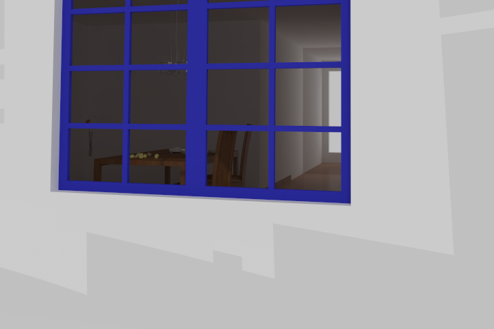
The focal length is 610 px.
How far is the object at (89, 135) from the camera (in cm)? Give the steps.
Opposite edges: (88, 119), (91, 155)
True size ≈ 36.1 cm
Size in the image = √((91 − 88)² + (155 − 119)²) = 36 px
Depth = focal length × true size / size in the image = 610 × 36.1 / 36 = 611.7 cm
